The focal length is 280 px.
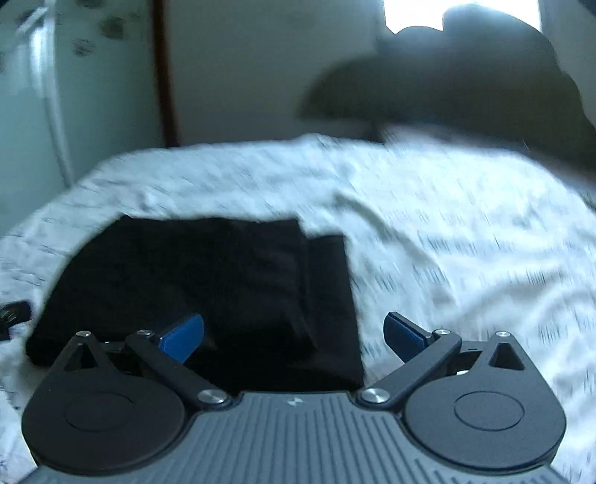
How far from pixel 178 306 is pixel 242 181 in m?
0.304

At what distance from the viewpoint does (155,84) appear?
4.035 ft

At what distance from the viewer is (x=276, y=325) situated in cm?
16.3

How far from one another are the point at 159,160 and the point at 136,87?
0.904m

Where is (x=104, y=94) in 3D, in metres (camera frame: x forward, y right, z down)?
(0.875, -0.855, -0.702)

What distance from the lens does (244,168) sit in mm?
510

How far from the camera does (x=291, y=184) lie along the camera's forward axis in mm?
427

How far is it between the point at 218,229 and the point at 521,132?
1.633m

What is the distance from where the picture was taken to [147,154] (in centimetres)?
68.1

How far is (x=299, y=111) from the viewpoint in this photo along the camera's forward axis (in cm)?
130.3

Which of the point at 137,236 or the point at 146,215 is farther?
the point at 146,215

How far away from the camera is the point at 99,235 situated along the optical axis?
271mm

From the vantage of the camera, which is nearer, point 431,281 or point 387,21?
point 431,281

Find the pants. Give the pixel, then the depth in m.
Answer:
(209, 283), 0.209 m

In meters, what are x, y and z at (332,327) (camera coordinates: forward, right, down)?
(0.186, 0.025, 0.053)

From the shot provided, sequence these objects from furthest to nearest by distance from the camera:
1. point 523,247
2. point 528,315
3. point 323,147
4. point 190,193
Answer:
point 323,147
point 190,193
point 523,247
point 528,315

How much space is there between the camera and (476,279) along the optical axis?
219 millimetres

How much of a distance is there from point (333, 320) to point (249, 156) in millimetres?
485
